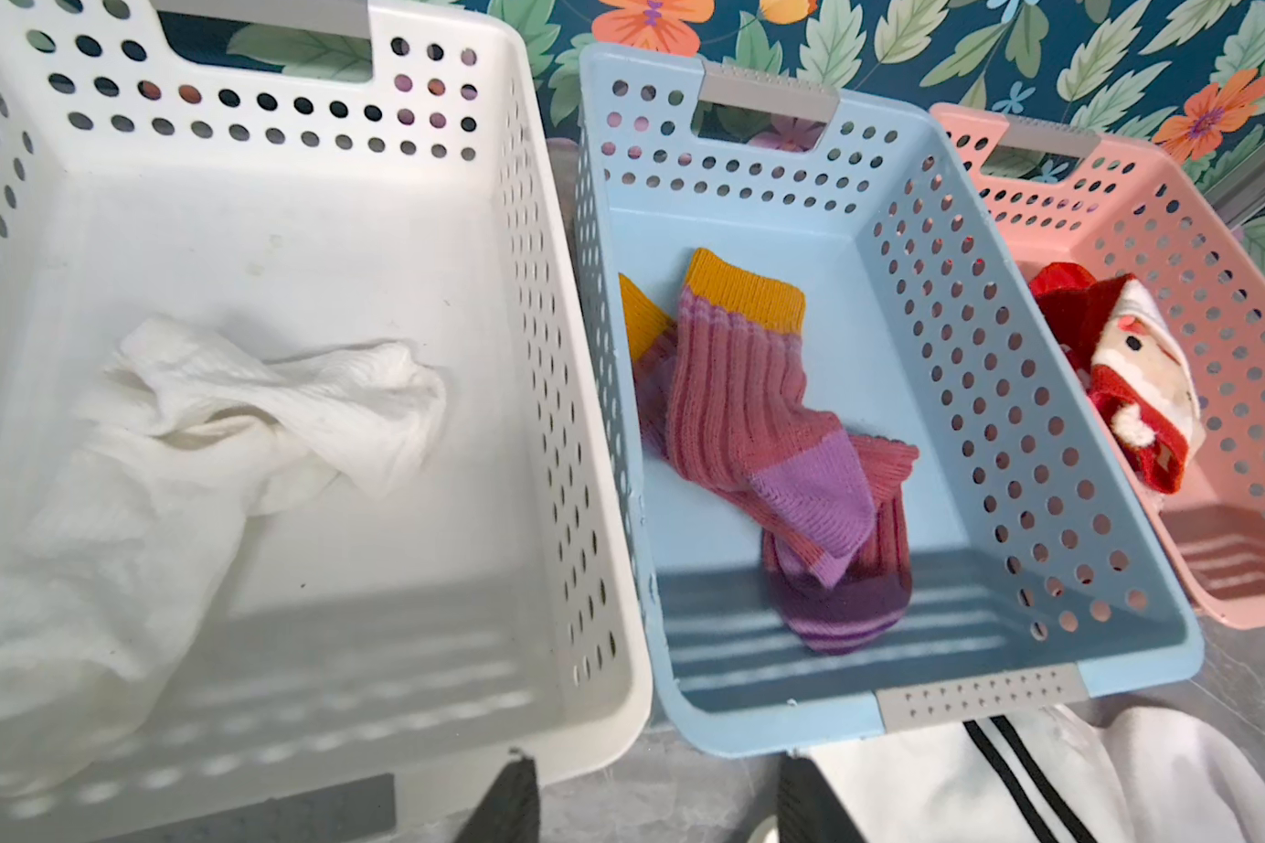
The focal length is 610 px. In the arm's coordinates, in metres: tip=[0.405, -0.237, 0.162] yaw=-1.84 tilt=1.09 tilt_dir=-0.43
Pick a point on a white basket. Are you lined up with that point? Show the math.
White basket: pixel (420, 637)
Spot straight below the gripper: (547, 841)
Error right in the image ≈ -0.054 m
Error up in the image ≈ 0.060 m
Image right, in the arm's axes = (cos(yaw), sin(yaw)) = (cos(-1.84), sin(-1.84)) = (-0.266, -0.964)
Image up, in the arm's axes = (-sin(yaw), cos(yaw)) = (0.964, -0.266)
Move = error right × image right + error up × image up = -0.054 × (-0.266, -0.964) + 0.060 × (0.964, -0.266) = (0.072, 0.036) m
Goal = tip + move = (0.405, -0.237) + (0.072, 0.036) = (0.477, -0.201) m
Distance to move = √(0.072² + 0.036²) = 0.080 m
Lined up (within 0.02 m)? 0.080 ≥ 0.02, so no
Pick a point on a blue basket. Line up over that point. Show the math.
Blue basket: pixel (932, 359)
Spot straight below the gripper: (547, 841)
Error right in the image ≈ 0.188 m
Error up in the image ≈ 0.218 m
Image right, in the arm's axes = (cos(yaw), sin(yaw)) = (cos(-1.84), sin(-1.84)) = (-0.266, -0.964)
Image up, in the arm's axes = (-sin(yaw), cos(yaw)) = (0.964, -0.266)
Move = error right × image right + error up × image up = 0.188 × (-0.266, -0.964) + 0.218 × (0.964, -0.266) = (0.160, -0.239) m
Goal = tip + move = (0.405, -0.237) + (0.160, -0.239) = (0.565, -0.476) m
Distance to move = √(0.160² + (-0.239)²) = 0.288 m
Already lined up (within 0.02 m)? 0.288 ≥ 0.02, so no
